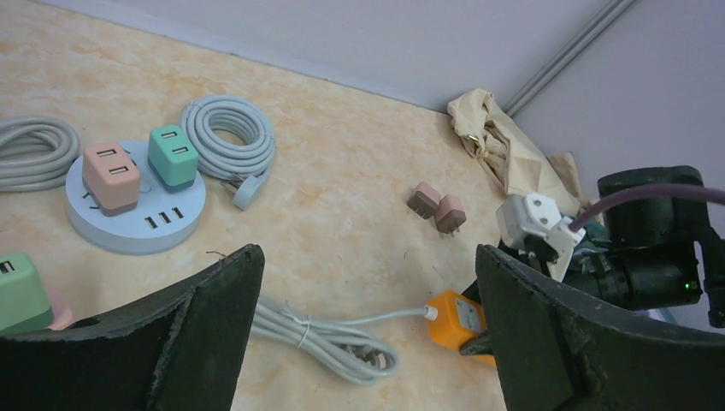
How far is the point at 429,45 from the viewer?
69.2 centimetres

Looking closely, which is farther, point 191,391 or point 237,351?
point 237,351

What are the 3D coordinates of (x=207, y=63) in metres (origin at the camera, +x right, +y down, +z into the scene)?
(-0.224, -0.197, 0.511)

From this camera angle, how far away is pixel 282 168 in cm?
47.1

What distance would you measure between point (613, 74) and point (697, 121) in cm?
17.9

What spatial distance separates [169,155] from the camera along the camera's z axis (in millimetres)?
303

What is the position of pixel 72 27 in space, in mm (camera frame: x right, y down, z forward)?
(-345, -207, 426)

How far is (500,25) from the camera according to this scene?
703mm

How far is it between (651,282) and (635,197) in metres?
0.079

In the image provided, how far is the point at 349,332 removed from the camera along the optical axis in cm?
35.3

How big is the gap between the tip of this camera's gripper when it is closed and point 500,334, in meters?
0.057

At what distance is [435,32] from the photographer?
670mm

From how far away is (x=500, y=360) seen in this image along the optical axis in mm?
120

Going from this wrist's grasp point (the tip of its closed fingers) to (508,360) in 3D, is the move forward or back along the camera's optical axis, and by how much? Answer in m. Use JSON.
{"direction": "back", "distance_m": 0.035}

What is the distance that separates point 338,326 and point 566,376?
289 millimetres

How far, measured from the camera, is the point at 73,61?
40.1 centimetres

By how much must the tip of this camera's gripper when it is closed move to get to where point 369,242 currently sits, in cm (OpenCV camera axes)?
(0.2, 2.9, 32.5)

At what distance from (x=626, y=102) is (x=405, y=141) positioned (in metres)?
0.466

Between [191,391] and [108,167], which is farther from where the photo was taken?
[108,167]

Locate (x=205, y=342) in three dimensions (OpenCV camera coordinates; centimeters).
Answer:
(-4.3, 3.6, 9.6)

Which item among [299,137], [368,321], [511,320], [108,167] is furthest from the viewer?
[299,137]

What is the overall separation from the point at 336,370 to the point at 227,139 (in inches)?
11.60

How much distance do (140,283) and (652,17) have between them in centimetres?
94.0

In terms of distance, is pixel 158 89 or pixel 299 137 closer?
pixel 158 89

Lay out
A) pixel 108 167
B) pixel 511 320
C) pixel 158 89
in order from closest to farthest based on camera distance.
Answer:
pixel 511 320 < pixel 108 167 < pixel 158 89

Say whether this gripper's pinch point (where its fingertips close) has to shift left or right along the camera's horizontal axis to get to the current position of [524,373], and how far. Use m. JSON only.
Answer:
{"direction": "right", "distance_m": 0.044}

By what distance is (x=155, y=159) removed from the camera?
31.8 centimetres
